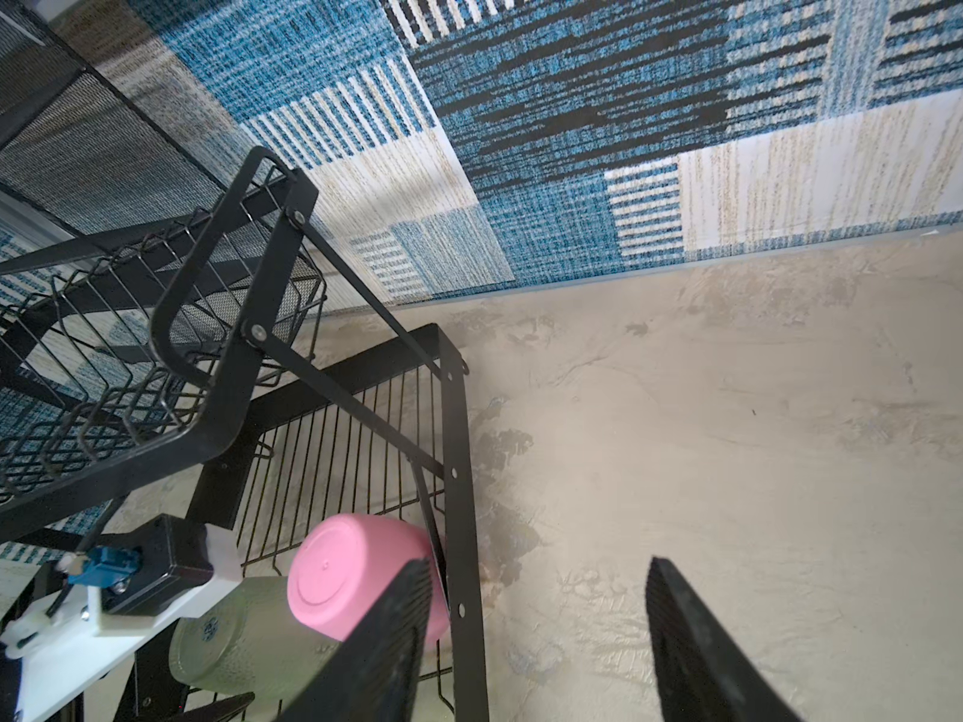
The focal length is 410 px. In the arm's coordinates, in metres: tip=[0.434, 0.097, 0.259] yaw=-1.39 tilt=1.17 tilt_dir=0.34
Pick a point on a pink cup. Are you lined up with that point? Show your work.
Pink cup: pixel (353, 552)
Spot straight below the gripper: (656, 660)
Offset right in the picture ≈ -0.157 m
Offset up in the picture ≈ 0.048 m
Picture right, in the arm's axes = (cos(yaw), sin(yaw)) = (cos(-1.39), sin(-1.39)) = (0.180, -0.984)
Picture up, in the arm's axes = (-sin(yaw), cos(yaw)) = (0.984, 0.180)
Move = offset right × picture right + offset up × picture up = -0.157 × (0.180, -0.984) + 0.048 × (0.984, 0.180) = (0.019, 0.163) m
New position = tip + move = (0.434, 0.097) + (0.019, 0.163) = (0.453, 0.260) m
Distance to move = √(0.019² + 0.163²) = 0.164 m
Lined up (within 0.02 m)? 0.164 ≥ 0.02, so no
